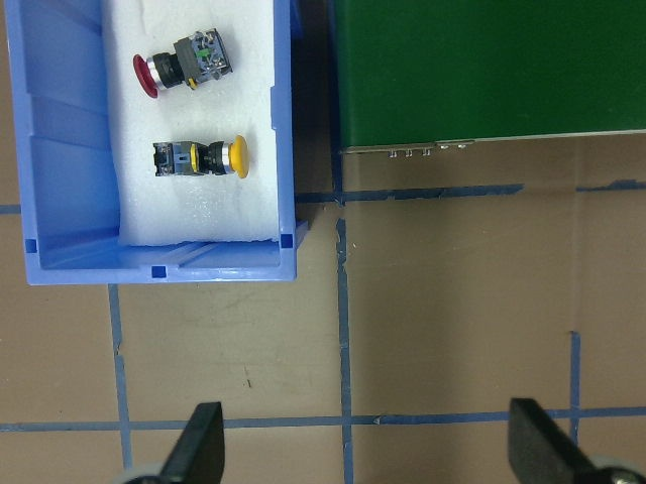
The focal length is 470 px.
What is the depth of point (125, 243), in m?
0.456
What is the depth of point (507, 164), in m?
0.469
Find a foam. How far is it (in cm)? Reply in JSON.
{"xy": [165, 209], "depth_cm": 45.2}
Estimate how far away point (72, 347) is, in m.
0.504
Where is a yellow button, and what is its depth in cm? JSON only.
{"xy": [238, 153], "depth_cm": 42.7}
